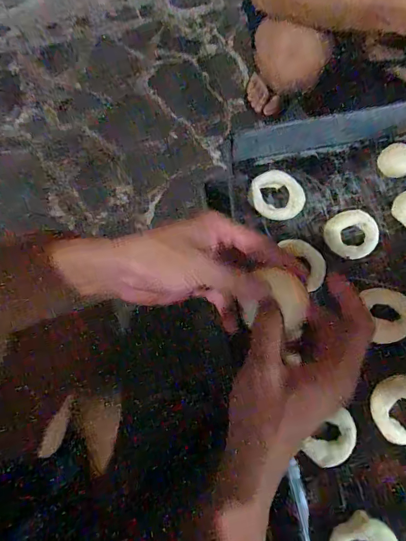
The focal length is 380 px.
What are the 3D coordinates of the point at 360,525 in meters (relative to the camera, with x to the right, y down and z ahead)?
(0.188, 0.304, 0.452)

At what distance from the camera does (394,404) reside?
1.598 feet

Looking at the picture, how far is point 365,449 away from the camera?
475 millimetres

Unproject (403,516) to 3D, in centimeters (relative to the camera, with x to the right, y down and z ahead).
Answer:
(24.0, 29.5, 45.4)

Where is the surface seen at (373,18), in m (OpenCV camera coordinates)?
(0.222, -0.328, 0.493)

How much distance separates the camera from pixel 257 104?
58.1 cm

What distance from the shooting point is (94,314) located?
1.053ft

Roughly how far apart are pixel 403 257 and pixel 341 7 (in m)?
0.346

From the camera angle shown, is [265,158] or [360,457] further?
[265,158]

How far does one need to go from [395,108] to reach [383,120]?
23 mm

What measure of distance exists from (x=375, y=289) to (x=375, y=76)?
30.8 cm

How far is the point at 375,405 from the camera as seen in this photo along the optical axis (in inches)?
19.26

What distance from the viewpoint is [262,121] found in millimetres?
596

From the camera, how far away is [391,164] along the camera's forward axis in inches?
23.52

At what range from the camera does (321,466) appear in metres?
0.470

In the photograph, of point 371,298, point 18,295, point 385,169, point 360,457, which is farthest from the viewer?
point 385,169

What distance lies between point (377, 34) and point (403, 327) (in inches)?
15.62

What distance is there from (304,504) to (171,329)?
0.316m

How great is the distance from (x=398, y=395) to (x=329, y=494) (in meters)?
0.151

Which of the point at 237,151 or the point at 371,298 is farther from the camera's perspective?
the point at 237,151

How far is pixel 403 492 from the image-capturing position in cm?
46.1

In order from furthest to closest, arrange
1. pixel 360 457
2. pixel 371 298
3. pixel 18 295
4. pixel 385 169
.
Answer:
pixel 385 169, pixel 371 298, pixel 360 457, pixel 18 295

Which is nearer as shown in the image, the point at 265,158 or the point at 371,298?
the point at 371,298
